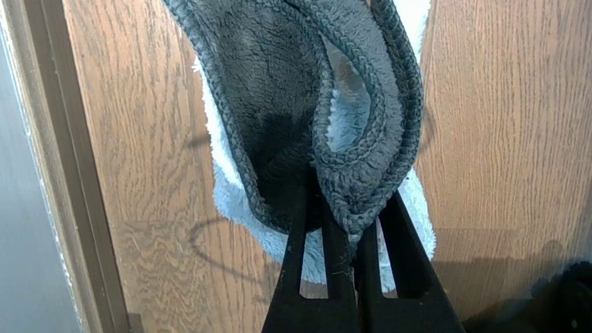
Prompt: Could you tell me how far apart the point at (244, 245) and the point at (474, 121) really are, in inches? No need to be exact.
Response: 12 inches.

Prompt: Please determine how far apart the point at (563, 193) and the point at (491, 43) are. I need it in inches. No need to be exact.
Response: 8 inches.

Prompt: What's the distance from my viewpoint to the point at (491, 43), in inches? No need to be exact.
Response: 17 inches.

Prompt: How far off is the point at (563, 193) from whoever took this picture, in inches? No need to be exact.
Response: 19 inches.

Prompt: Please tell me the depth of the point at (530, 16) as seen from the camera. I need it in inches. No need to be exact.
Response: 17 inches.

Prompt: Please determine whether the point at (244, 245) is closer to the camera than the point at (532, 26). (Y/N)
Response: N.

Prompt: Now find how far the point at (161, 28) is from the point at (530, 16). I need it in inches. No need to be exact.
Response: 15 inches.

